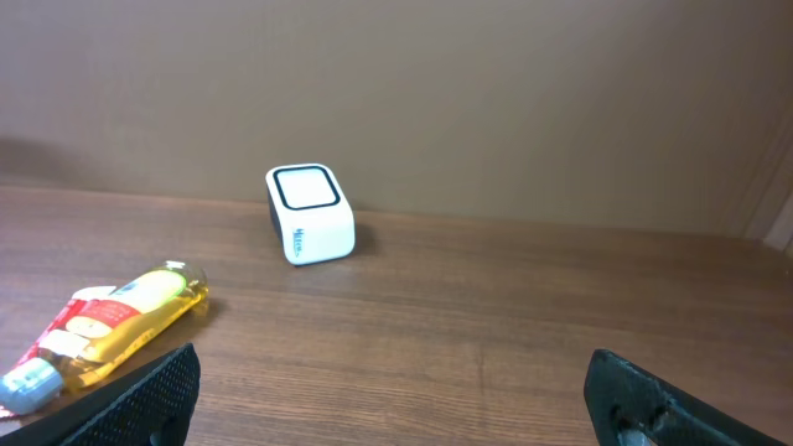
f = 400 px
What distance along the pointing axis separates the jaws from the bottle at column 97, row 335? ~16.8cm
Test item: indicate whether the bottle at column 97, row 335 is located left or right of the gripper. Left
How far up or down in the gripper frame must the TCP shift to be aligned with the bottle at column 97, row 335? 13.5cm down
